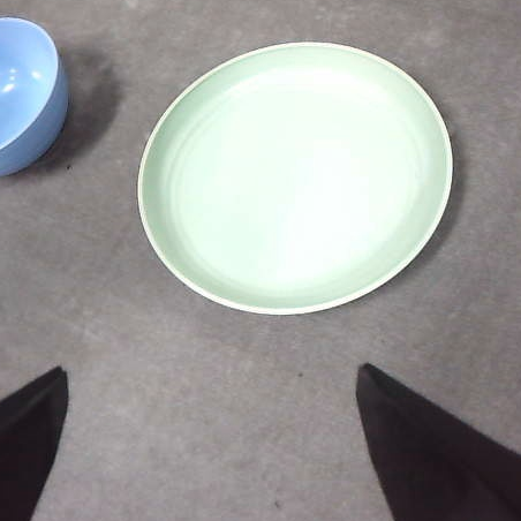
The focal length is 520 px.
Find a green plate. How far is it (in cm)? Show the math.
Pixel: (296, 170)
Edge pixels: (138, 178), (450, 178)
Span in the image = 450 − 138 = 312 px
Real span ≈ 19.9 cm
Distance from the camera = focal length × real span ÷ span in the image = 520 × 19.9 ÷ 312 = 33.2 cm
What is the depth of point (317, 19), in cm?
41.1
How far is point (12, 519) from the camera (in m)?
0.097
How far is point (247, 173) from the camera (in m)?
0.364
